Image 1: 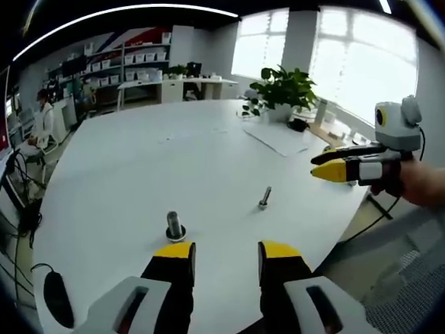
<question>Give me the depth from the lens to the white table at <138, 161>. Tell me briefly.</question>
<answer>The white table at <138, 161> sits about 17.4 inches away.</answer>
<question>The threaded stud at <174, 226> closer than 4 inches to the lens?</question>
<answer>no</answer>
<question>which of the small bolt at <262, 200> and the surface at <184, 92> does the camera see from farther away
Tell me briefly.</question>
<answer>That's the surface at <184, 92>.</answer>
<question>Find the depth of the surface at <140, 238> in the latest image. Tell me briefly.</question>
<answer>Depth: 9.9 inches.</answer>
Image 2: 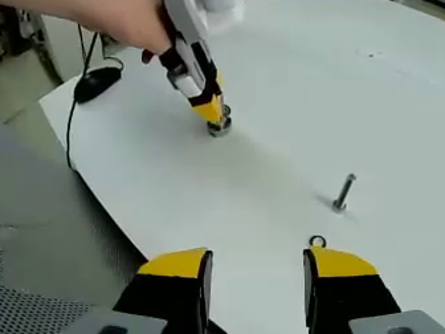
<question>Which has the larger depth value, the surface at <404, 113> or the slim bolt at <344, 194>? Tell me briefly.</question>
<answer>The surface at <404, 113> sits farther back.</answer>
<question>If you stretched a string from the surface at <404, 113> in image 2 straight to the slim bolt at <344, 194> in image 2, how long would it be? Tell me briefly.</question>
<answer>About 9.6 inches.</answer>
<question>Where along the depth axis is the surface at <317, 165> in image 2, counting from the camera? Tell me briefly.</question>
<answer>13.8 inches, roughly.</answer>
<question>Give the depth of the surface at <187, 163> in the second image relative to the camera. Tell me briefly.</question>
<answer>About 14.7 inches.</answer>
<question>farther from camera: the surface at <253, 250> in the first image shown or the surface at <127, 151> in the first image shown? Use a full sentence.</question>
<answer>That would be the surface at <127, 151> in the first image shown.</answer>
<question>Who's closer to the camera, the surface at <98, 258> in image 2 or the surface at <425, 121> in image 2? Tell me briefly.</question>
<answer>I'd say the surface at <98, 258> in image 2.</answer>
